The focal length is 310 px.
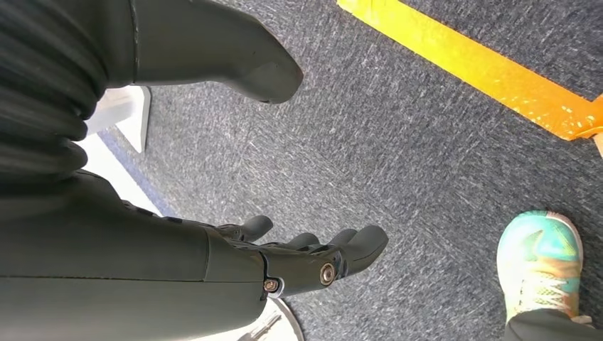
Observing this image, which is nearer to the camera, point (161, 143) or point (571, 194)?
point (571, 194)

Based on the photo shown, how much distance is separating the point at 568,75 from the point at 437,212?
300 mm

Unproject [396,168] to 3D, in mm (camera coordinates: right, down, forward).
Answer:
(198, -14, 632)

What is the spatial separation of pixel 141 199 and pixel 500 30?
142.1 centimetres

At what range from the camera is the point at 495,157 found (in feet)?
1.695

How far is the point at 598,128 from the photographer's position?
0.426 meters

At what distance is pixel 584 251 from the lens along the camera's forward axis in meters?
0.481

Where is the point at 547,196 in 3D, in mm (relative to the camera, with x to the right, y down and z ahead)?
(399, 35, 489)

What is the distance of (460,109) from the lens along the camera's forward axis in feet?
1.737

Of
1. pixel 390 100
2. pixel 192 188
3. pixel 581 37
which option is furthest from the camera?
pixel 192 188

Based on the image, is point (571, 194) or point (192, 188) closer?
point (571, 194)

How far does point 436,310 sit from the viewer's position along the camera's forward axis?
26.46 inches

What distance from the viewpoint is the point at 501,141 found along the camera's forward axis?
0.505 meters

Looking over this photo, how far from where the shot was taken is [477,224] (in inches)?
22.37

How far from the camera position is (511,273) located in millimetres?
514

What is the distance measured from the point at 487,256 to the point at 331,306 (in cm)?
45.8

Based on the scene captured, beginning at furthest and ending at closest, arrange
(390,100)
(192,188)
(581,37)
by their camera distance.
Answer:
1. (192,188)
2. (390,100)
3. (581,37)

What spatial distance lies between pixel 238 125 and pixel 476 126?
1.988 ft

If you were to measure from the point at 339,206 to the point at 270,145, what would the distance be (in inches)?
9.86

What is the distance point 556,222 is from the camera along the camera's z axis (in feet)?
1.519

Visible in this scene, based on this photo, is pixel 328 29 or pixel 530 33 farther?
pixel 328 29

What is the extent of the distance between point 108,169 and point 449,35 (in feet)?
4.990

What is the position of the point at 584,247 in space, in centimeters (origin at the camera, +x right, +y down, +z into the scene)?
(44.9, 11.6, 47.9)
